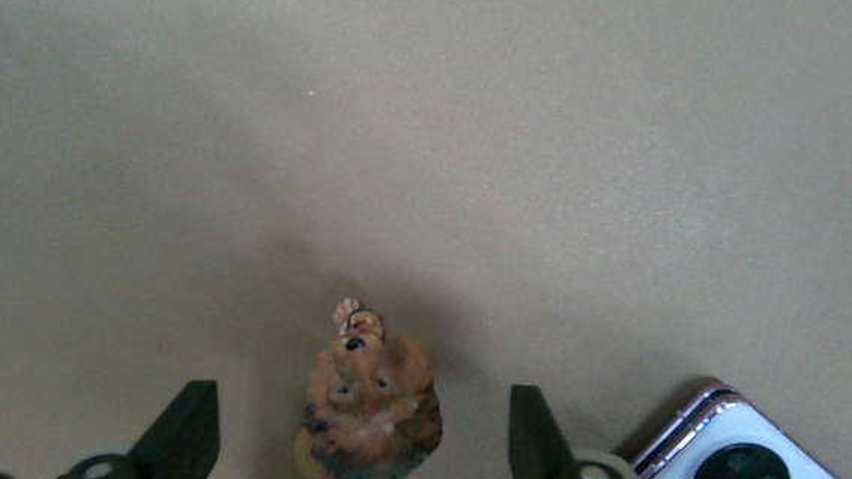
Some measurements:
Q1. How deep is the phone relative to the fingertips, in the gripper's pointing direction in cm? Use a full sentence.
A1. The fingertips would come level with the phone after a forward move of 1.8 cm.

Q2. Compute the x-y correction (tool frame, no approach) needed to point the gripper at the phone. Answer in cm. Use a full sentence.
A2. To point right at the phone, I need to shift 10.9 cm to the right and 1.0 cm down.

